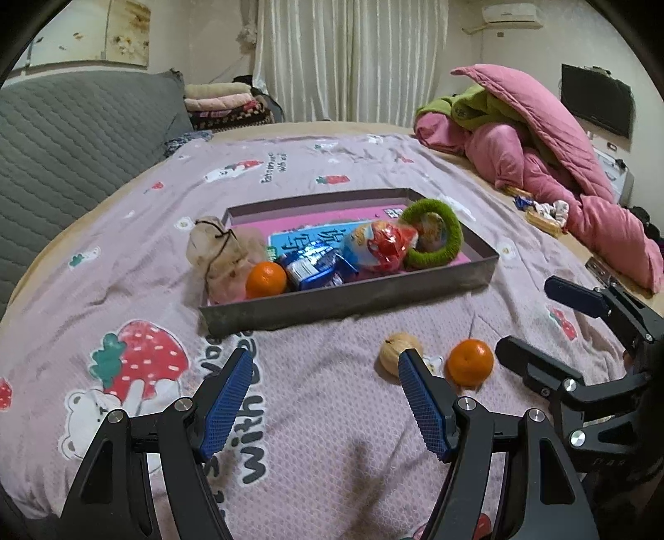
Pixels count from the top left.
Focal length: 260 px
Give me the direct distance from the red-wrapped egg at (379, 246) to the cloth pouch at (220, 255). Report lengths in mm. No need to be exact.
about 141mm
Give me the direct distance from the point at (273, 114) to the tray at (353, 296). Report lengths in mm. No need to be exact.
about 2580mm
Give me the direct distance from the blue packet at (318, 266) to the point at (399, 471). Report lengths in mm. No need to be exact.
about 178mm
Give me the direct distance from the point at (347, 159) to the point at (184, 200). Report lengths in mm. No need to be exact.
about 433mm
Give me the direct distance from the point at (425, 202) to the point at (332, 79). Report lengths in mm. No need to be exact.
about 2701mm
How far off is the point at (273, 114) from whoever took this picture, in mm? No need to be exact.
about 2078mm
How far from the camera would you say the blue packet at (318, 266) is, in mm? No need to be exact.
about 232mm
